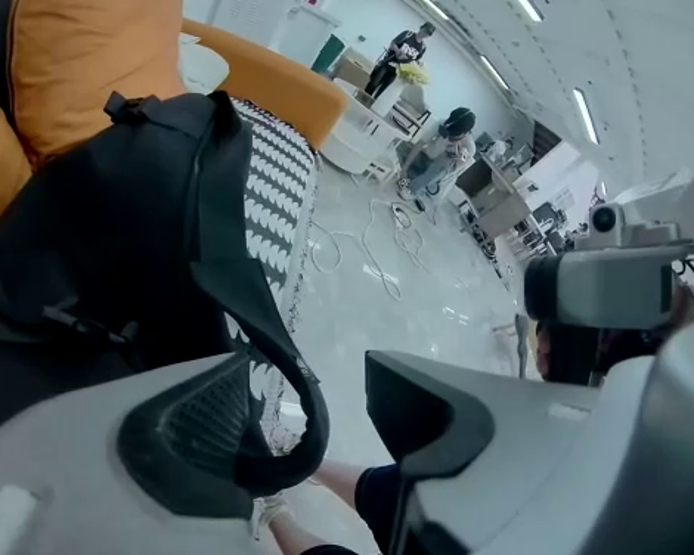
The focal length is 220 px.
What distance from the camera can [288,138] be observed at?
522mm

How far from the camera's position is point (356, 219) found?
49.94 inches

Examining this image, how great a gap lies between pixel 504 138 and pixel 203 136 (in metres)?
7.977

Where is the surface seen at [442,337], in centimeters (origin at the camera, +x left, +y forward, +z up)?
(-54.8, 125.6, -35.0)

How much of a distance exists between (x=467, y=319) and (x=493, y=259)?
1.516 metres

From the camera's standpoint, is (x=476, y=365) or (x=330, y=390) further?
(x=476, y=365)

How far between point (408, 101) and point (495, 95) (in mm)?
4605

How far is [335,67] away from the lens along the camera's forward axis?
2991 mm

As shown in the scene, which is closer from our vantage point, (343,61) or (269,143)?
(269,143)

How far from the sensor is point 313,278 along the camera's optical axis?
910 millimetres

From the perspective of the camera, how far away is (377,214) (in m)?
1.431

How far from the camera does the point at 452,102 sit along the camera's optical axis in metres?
4.514

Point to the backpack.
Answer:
[92,257]

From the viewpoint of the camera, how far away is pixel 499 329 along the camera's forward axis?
5.816ft

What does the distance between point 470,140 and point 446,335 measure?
140.6 cm

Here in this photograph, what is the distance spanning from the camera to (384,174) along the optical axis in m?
1.581

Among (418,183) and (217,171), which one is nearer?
(217,171)

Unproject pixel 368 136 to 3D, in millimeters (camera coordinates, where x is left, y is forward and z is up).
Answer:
(-156, 1216, 871)
